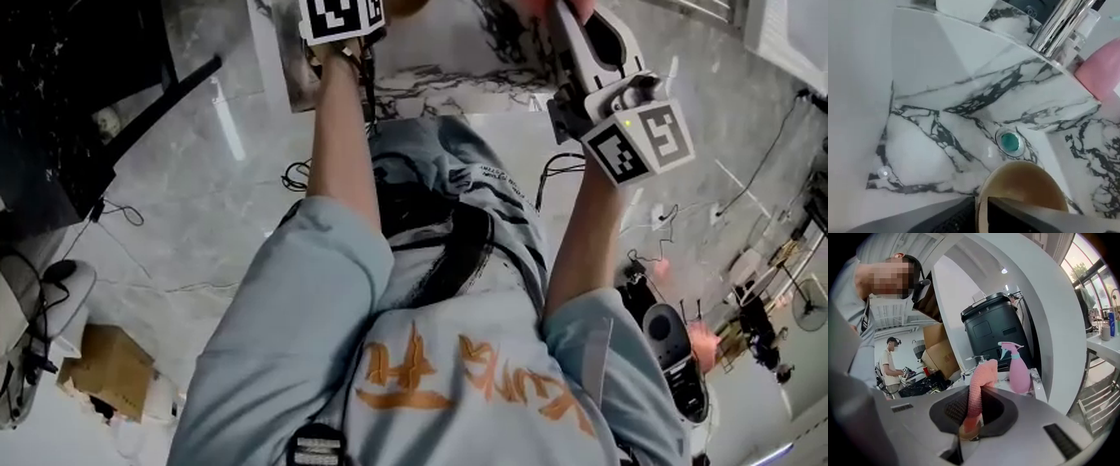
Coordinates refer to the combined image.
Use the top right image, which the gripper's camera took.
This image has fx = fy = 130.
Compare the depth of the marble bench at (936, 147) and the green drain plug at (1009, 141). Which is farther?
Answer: the green drain plug
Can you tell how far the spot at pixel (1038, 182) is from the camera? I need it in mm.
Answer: 123mm
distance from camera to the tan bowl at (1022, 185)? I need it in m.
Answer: 0.124m
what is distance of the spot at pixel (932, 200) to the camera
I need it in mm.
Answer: 117mm
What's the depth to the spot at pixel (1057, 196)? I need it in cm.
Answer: 11.2cm
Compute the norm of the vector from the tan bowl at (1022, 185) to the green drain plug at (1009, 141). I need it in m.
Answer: 0.100m
